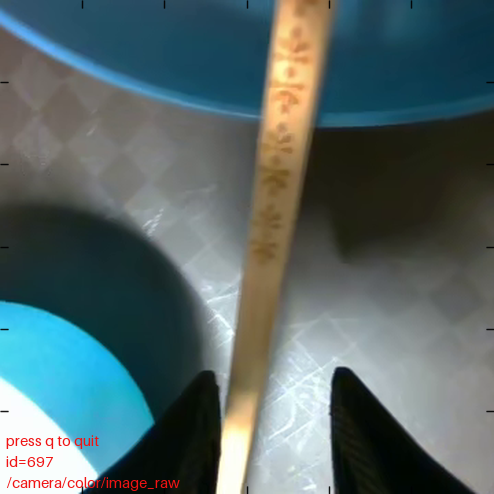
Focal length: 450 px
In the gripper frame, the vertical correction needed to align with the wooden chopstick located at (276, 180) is 2 in up.
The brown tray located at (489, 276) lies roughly 3 in from the fingertips.
